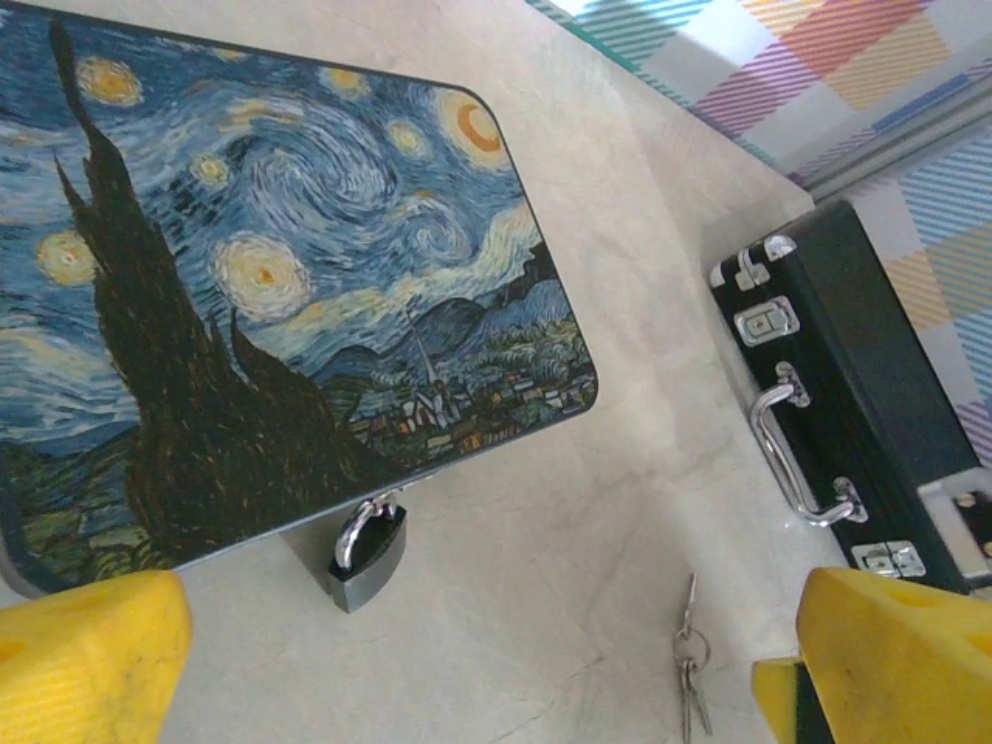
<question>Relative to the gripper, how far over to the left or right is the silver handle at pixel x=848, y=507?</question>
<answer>Roughly 258 mm right for the silver handle at pixel x=848, y=507.</answer>
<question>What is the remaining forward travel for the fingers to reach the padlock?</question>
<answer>82 mm in the pointing direction.</answer>
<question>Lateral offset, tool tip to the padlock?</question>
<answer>Approximately 38 mm left.</answer>
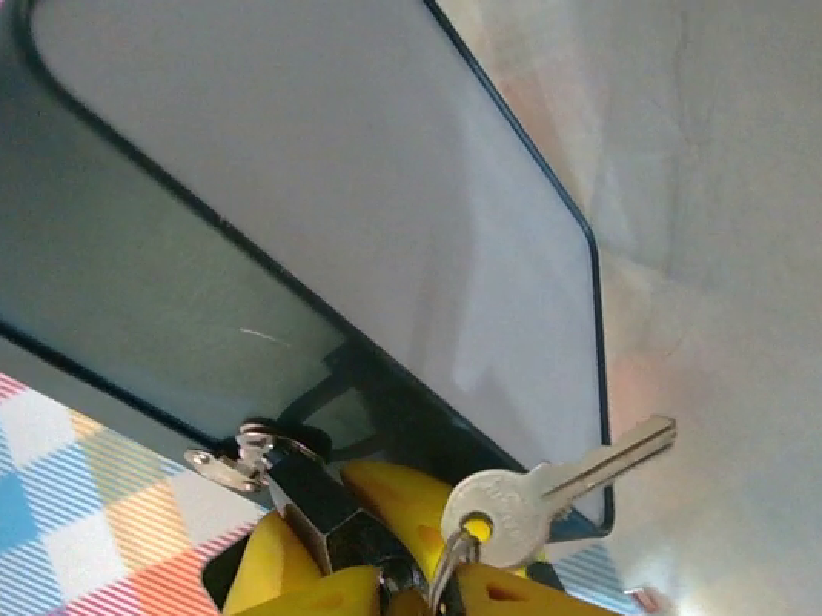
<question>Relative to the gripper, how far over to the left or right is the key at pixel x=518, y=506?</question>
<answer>Roughly 16 mm right for the key at pixel x=518, y=506.</answer>
